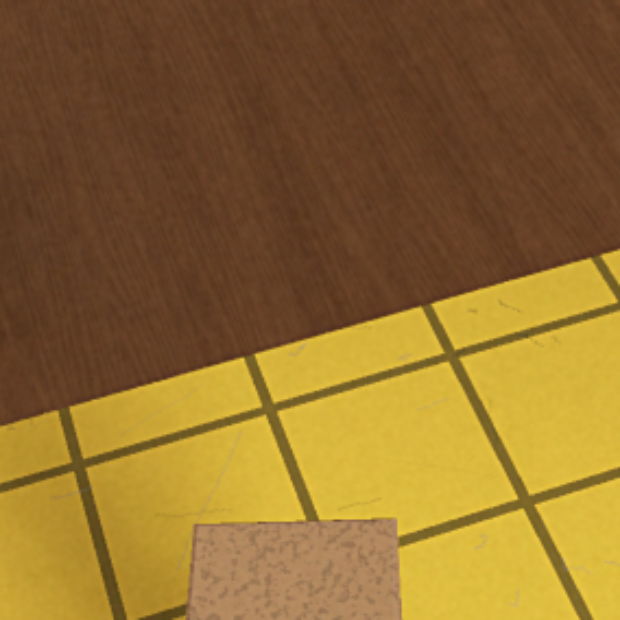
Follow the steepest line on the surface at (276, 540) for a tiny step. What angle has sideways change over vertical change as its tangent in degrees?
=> 90
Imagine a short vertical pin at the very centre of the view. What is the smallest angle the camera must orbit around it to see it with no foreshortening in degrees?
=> 47
